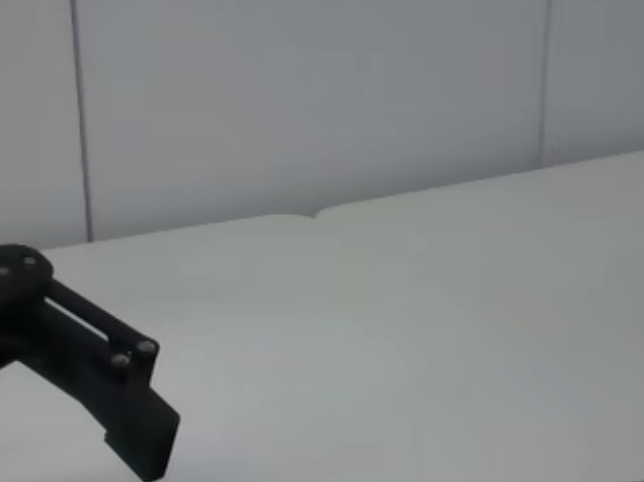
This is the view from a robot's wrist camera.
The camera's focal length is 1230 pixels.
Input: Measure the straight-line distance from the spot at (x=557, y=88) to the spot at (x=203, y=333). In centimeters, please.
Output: About 44.8 centimeters apart.
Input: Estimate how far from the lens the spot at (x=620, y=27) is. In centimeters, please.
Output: Depth: 101.4 centimeters.
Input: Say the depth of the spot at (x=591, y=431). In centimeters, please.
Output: Estimated at 56.1 centimeters.
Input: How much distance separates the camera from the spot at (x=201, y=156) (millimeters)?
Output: Roughly 878 millimeters.
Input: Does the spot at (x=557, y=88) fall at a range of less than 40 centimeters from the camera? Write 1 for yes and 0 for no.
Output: 0
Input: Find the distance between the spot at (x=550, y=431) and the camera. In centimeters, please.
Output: It's roughly 56.1 centimeters from the lens.
